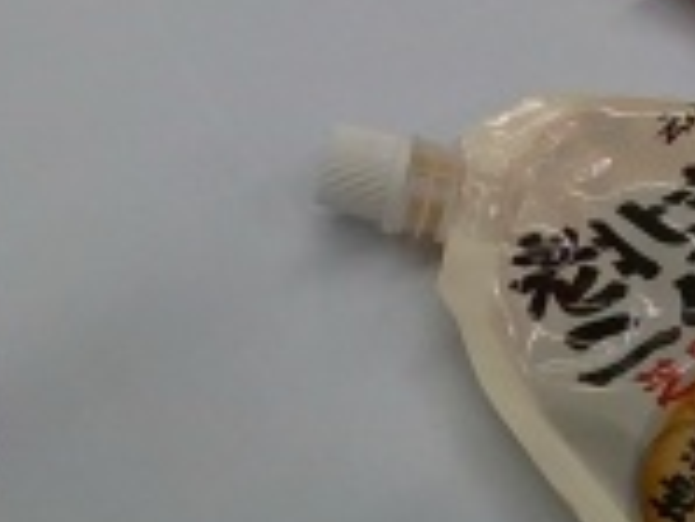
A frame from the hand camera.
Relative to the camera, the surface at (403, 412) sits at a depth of eighteen centimetres.
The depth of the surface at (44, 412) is nineteen centimetres.
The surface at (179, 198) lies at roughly twenty-two centimetres from the camera.
